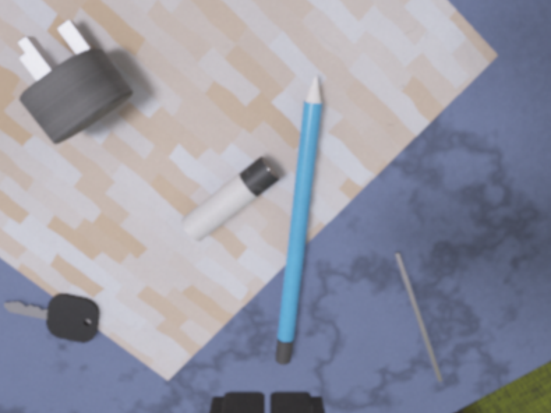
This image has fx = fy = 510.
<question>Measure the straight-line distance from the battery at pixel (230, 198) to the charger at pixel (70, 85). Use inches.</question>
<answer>3.2 in</answer>
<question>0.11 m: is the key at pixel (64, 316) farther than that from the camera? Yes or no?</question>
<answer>Yes</answer>
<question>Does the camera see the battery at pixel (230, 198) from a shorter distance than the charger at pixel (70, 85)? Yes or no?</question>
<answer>No</answer>
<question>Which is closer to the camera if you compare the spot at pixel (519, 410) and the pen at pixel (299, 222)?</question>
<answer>The pen at pixel (299, 222)</answer>
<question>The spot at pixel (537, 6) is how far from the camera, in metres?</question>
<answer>0.222 m</answer>
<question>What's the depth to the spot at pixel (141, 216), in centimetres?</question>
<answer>25.8 cm</answer>
